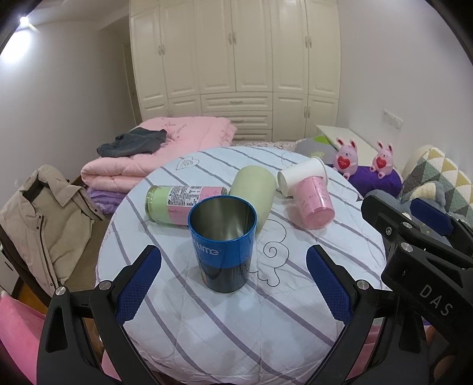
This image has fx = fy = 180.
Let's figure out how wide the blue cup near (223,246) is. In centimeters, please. Approximately 6.1 centimeters.
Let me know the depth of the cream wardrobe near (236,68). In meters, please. Approximately 1.596 meters.
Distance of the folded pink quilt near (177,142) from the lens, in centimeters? Approximately 109.0 centimeters.
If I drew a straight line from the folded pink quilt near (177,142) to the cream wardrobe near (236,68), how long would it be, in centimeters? Approximately 118.8 centimeters.
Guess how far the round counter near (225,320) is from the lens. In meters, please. Approximately 0.179 meters.
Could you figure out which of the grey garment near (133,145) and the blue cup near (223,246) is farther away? The grey garment.
